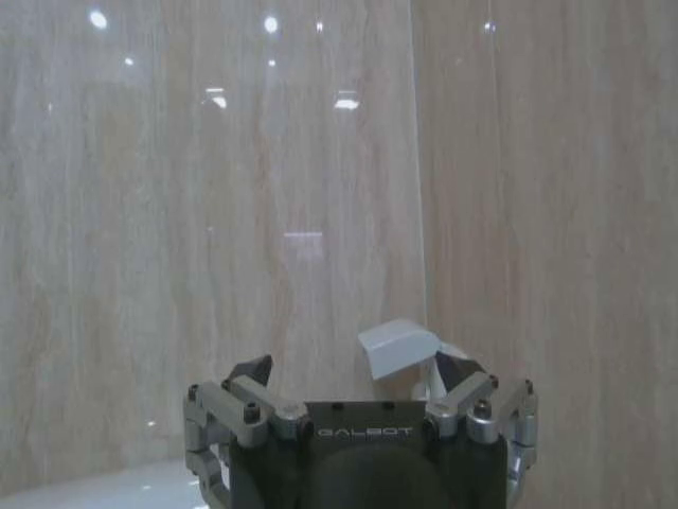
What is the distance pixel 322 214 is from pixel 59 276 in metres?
0.416

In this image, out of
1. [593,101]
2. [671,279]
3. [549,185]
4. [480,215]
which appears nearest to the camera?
[671,279]

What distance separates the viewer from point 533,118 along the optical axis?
367mm

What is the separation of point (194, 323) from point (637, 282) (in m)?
0.544

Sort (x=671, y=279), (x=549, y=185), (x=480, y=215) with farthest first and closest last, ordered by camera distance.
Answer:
(x=480, y=215) → (x=549, y=185) → (x=671, y=279)

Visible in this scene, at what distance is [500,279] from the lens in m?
0.441

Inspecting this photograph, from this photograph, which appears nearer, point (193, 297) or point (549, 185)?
point (549, 185)

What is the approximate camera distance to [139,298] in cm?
53.3

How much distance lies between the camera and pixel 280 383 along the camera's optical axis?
1.781 ft

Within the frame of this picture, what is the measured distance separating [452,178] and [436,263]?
112 mm

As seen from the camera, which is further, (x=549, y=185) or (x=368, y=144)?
(x=368, y=144)

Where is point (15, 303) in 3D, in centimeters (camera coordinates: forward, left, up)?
(50.9, 49.4, -4.6)

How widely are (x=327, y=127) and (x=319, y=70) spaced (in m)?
0.082

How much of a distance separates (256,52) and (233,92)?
0.228 ft

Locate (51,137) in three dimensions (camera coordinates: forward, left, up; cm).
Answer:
(54.0, 46.7, 15.1)

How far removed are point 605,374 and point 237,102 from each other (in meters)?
0.574

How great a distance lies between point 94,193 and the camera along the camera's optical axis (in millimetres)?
541

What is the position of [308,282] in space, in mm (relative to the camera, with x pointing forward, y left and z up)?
(564, 55, -25)

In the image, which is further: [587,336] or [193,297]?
[193,297]

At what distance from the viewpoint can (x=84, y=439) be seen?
0.499 metres

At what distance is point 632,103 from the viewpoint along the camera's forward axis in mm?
261

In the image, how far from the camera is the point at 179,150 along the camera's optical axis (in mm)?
564

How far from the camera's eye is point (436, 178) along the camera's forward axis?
60.6 centimetres
